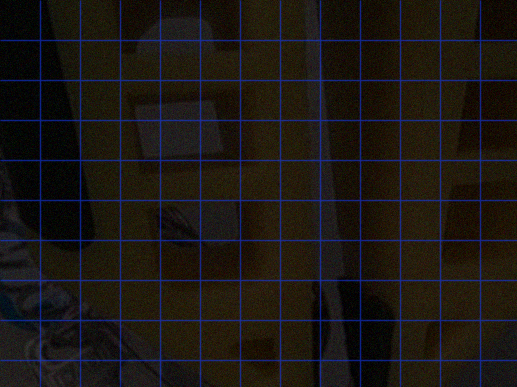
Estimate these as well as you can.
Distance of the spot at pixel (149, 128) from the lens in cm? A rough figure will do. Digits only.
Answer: 25
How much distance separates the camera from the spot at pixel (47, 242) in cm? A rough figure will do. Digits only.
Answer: 7
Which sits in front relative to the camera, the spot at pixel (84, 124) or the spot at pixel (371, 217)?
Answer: spot at pixel (84, 124)
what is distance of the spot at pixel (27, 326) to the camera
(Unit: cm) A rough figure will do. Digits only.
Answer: 22
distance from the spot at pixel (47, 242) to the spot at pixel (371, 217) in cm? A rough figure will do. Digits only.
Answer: 4
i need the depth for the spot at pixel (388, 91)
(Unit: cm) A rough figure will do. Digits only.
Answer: 8
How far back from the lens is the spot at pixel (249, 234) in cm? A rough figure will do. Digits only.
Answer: 8
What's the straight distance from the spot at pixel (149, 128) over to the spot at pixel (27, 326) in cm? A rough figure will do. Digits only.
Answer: 7
